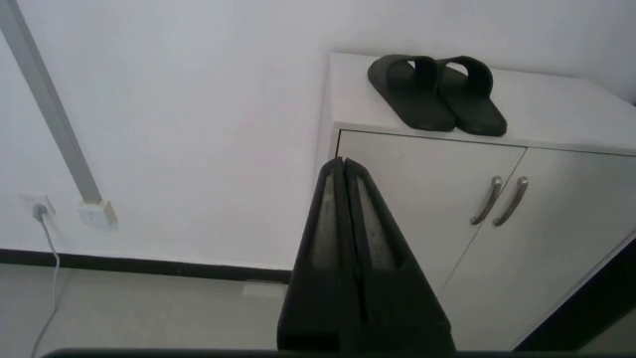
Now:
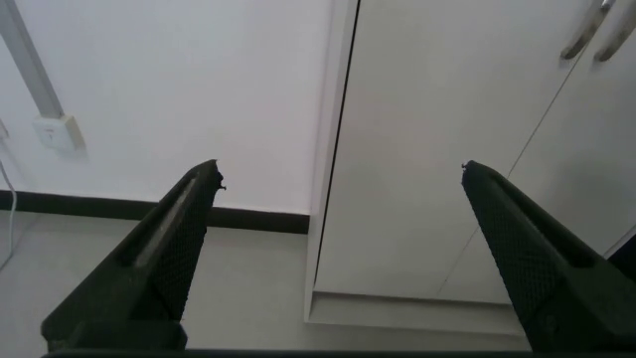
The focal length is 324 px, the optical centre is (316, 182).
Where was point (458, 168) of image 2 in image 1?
hidden
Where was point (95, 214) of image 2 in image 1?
[124, 269]
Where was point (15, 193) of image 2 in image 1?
[56, 254]
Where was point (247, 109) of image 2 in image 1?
[251, 197]
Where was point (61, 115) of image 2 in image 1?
[99, 201]
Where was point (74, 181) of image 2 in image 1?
[106, 245]
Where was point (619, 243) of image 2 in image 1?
[534, 315]
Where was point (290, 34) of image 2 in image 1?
[285, 147]
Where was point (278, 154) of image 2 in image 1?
[276, 226]
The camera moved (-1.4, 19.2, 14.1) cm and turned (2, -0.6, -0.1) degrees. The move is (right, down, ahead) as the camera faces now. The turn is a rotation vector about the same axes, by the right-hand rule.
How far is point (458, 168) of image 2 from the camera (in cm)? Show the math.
Match in image 1: hidden, so can't triangulate
Estimated depth ≈ 38.8 cm
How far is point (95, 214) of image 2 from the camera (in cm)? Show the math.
Match in image 1: (124, 269)
Lens distortion: small
Without the rotation = (124, 269) rotated by (-2, 0.6, 0.1) degrees = (127, 280)
Disparity in y = 280 - 214 = 66 px
Pixels from centre = 280 - 182 = 98 px
Depth = (focal length × move down - pixels from centre × move ahead) / disparity = (324 × 19.2 - 98 × 14.1) / 66 = (6220.8 - 1381.8) / 66 = 4839 / 66 = 73.3 cm
